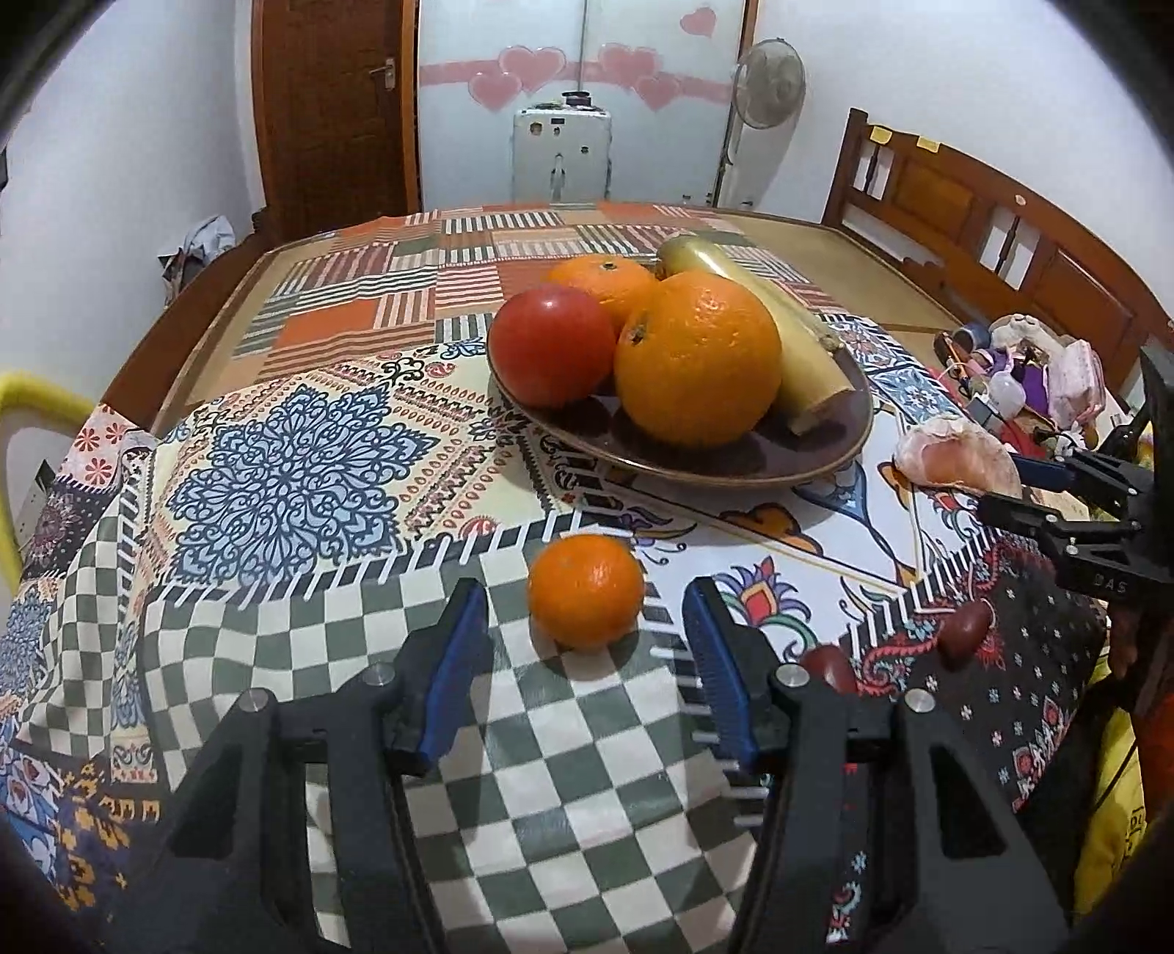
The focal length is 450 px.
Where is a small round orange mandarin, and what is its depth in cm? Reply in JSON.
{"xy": [585, 591], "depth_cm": 11.8}
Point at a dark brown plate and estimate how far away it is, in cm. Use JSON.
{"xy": [844, 456], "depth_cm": 16.4}
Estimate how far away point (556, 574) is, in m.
0.122
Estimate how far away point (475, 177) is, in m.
1.649
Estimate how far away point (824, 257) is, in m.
1.059
